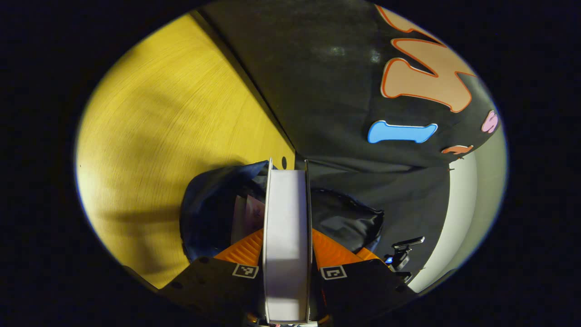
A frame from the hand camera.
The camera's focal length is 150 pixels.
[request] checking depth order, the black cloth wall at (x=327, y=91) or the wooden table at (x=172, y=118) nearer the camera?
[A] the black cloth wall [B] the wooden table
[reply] B
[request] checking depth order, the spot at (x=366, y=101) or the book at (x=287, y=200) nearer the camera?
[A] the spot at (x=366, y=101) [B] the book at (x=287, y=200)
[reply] B
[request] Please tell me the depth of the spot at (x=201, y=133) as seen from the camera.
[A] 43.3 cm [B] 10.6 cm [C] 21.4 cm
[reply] C
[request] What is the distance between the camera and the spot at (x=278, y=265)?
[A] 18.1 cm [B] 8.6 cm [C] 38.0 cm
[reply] B
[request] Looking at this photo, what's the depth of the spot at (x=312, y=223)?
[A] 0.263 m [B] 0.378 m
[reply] A
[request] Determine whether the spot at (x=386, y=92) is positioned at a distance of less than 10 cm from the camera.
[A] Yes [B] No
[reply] B
